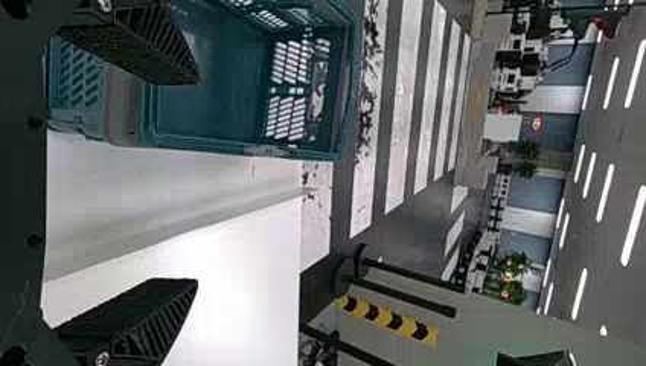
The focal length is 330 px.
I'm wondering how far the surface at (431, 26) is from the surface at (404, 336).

They're about 3172 mm apart.

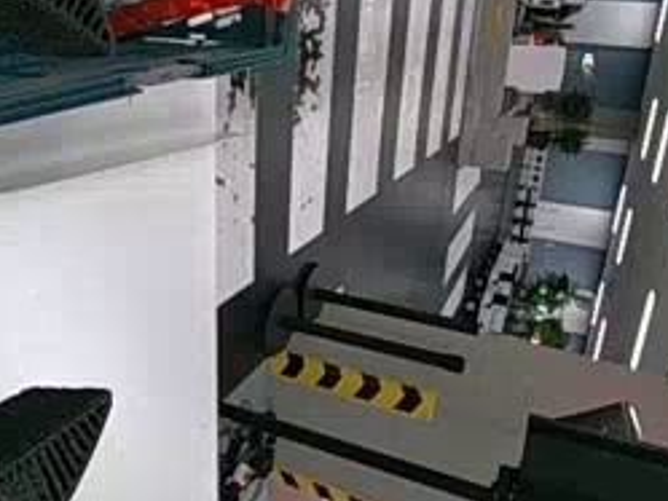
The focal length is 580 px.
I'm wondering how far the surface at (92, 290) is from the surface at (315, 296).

They're about 2558 mm apart.

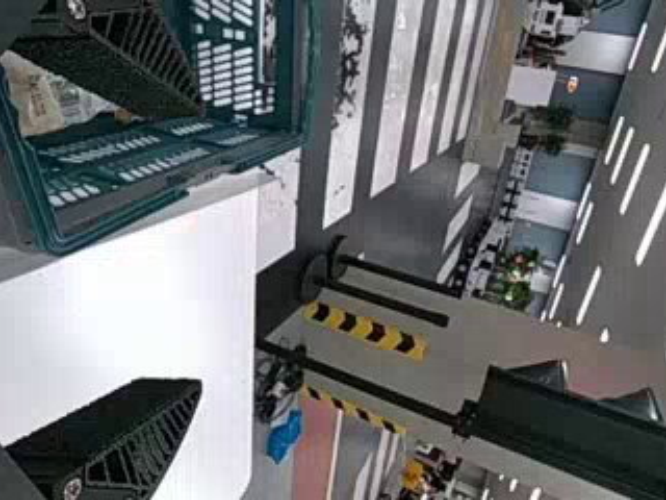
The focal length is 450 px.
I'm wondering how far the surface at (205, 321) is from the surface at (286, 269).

They're about 1855 mm apart.

